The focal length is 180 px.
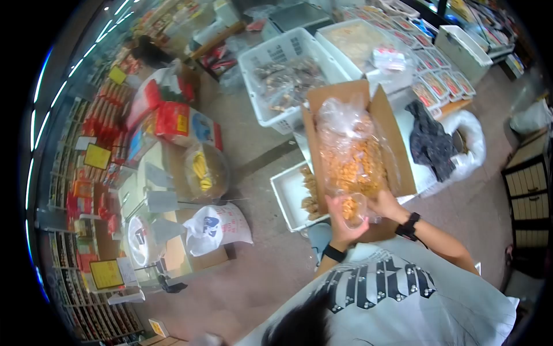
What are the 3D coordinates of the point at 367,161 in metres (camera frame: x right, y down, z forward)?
(0.265, -0.058, 0.587)

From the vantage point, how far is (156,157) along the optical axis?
3.639 feet

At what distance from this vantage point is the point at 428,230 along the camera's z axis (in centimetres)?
29.8

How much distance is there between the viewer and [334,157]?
2.020 feet

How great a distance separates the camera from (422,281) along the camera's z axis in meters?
0.17

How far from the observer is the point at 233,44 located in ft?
4.13

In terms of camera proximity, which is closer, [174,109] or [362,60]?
[362,60]

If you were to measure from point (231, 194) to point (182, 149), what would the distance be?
2.100 ft

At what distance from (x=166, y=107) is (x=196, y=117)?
34.3 cm

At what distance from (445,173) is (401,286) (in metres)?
0.56

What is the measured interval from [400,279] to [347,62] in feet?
2.22

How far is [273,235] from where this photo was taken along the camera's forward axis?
58.50 inches

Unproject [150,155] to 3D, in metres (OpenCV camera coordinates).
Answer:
(-1.127, -0.185, 1.071)

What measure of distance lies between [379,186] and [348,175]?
0.12 metres

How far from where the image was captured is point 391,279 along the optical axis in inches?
8.12

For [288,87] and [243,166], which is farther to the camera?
[243,166]

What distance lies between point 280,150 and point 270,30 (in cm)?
99.7

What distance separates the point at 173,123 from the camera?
3.842ft

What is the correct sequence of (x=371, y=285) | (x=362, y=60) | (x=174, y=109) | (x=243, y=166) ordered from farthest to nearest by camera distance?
(x=243, y=166)
(x=174, y=109)
(x=362, y=60)
(x=371, y=285)

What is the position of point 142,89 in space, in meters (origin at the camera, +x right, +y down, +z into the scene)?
(-1.415, -0.834, 1.061)

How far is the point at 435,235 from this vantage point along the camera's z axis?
0.940 ft

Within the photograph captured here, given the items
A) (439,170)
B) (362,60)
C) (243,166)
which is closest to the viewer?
(439,170)

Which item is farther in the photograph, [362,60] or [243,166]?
[243,166]
